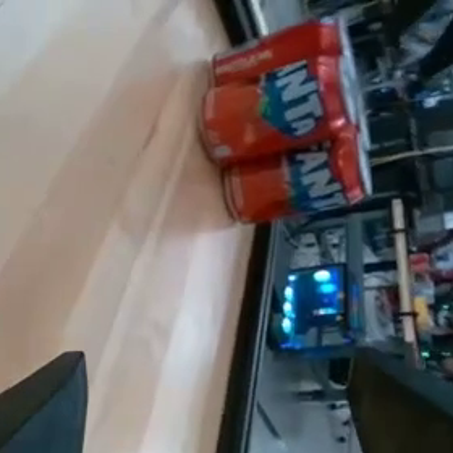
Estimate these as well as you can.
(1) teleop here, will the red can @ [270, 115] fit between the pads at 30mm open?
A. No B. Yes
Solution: A
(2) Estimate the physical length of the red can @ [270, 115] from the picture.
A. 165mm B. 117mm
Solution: B
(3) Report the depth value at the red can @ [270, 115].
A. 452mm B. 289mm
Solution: A
